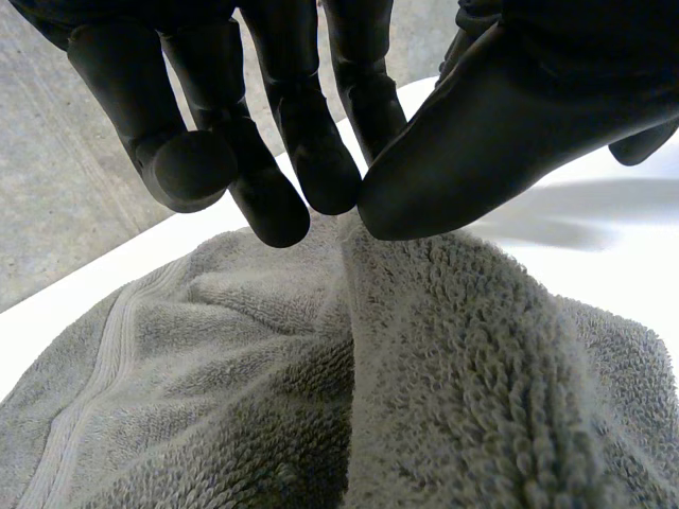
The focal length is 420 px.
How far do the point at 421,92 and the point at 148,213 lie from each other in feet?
1.788

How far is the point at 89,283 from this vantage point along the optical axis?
1.715 feet

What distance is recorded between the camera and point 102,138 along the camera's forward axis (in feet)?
1.967

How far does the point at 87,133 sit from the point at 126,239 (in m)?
0.161

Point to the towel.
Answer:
(424, 370)

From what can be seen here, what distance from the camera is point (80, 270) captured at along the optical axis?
0.599m

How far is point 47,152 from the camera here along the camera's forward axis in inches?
22.21

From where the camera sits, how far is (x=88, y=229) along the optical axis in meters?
0.610

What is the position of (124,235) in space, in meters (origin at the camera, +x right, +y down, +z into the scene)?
(-0.333, -0.034, 0.640)

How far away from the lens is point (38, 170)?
56.2 cm

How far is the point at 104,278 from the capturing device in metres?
0.519

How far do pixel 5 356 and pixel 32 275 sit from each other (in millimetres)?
208

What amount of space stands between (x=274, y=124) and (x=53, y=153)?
34.4 centimetres

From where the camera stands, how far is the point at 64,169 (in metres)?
0.579

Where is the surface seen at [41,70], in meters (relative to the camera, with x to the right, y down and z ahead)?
(-0.394, -0.248, 0.545)
